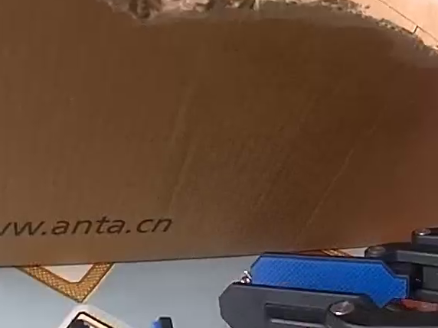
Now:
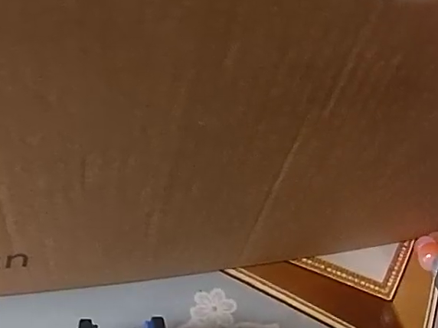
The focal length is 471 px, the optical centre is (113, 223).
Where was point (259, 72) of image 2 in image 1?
[347, 100]
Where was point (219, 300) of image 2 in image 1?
hidden
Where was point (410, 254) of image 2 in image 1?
hidden
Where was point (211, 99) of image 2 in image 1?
[321, 113]
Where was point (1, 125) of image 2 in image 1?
[214, 109]
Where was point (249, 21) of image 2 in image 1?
[351, 70]
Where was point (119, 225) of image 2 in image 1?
[239, 200]
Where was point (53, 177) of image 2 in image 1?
[222, 153]
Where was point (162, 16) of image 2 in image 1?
[317, 60]
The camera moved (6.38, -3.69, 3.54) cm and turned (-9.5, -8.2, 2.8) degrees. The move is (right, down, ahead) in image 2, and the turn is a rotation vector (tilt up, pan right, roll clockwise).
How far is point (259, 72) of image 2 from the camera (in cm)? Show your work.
In image 1: (347, 100)
Lens distortion: too large to triangulate
Depth by eye: about 7.7 cm
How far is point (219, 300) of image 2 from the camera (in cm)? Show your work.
In image 1: hidden, so can't triangulate
Depth by eye: about 13.8 cm
